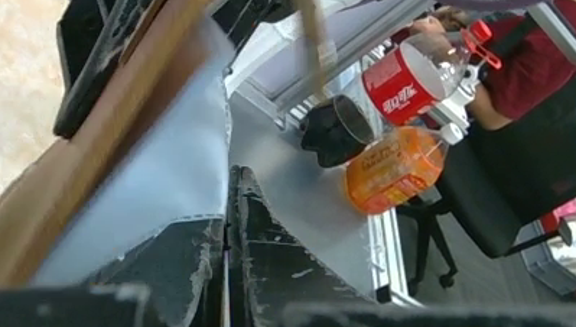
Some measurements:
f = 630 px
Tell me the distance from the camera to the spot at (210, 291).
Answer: around 78 mm
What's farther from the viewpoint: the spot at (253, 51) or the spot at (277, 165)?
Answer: the spot at (277, 165)
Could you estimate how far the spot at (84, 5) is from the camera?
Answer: around 211 mm
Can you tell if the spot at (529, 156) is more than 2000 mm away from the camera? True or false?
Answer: true
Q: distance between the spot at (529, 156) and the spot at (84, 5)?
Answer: around 2880 mm
